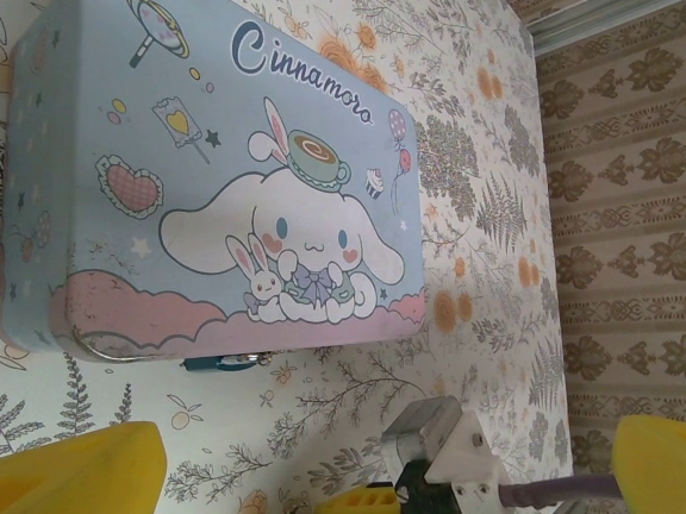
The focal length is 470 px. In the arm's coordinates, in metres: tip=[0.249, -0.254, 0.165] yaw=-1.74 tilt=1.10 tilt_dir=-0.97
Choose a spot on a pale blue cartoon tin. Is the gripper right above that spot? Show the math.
Pale blue cartoon tin: pixel (220, 175)
Going straight down, the gripper lands at: (78, 411)
Offset right in the image ≈ 0.007 m
Offset up in the image ≈ 0.079 m
Image right, in the arm's axes = (cos(yaw), sin(yaw)) = (cos(-1.74), sin(-1.74)) = (-0.168, -0.986)
Image up, in the arm's axes = (-sin(yaw), cos(yaw)) = (0.986, -0.168)
Move = offset right × image right + offset up × image up = 0.007 × (-0.168, -0.986) + 0.079 × (0.986, -0.168) = (0.077, -0.020) m
Target = tip + move = (0.249, -0.254) + (0.077, -0.020) = (0.326, -0.274) m
Distance to move = √(0.077² + (-0.020)²) = 0.080 m
Lined up (within 0.02 m)? 0.080 ≥ 0.02, so no
